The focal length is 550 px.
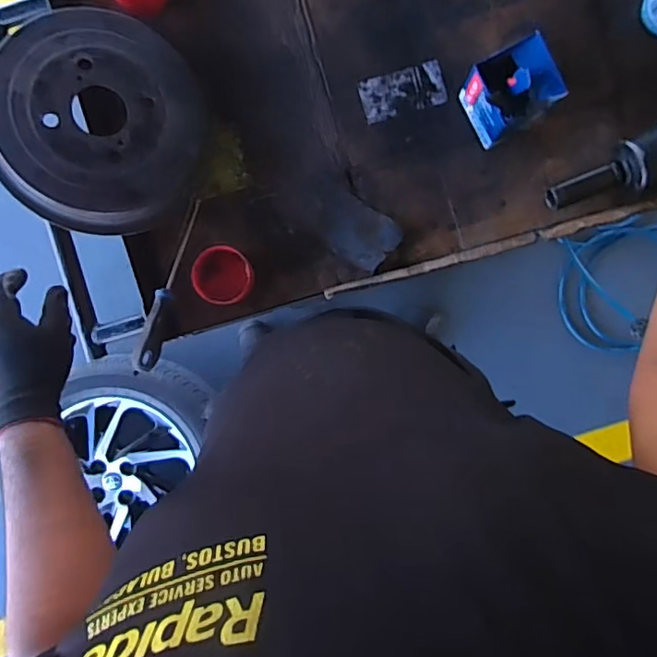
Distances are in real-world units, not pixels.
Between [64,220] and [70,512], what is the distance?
29.9 centimetres

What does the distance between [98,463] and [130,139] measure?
1009 mm

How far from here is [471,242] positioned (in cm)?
67.3

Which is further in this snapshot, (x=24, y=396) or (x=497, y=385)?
(x=497, y=385)

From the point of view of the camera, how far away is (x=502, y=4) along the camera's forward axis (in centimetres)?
64.8

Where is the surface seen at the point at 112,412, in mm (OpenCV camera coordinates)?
(-531, 205, 1364)

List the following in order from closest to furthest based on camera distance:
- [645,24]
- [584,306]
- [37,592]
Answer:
[37,592] → [645,24] → [584,306]

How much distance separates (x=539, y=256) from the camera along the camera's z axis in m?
1.467

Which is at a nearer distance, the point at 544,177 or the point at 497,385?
the point at 544,177

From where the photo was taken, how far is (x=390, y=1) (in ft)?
2.153

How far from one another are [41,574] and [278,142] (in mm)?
511

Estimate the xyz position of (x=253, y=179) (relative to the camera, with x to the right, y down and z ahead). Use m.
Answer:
(-0.092, -0.183, 0.679)

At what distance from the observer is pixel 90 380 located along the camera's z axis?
1.333 m

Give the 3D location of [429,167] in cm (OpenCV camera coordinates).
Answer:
(12.3, -19.5, 67.1)

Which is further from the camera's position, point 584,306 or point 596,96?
point 584,306

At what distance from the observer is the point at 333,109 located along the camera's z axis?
2.183 feet

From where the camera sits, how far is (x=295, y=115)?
67.0cm

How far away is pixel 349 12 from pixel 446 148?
0.196 metres

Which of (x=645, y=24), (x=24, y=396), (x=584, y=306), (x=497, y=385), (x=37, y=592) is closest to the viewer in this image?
(x=37, y=592)

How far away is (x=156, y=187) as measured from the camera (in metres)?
0.610

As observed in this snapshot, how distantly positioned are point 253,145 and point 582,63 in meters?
0.403

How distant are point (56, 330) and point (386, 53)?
48.5 centimetres

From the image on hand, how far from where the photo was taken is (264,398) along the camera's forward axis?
401 millimetres
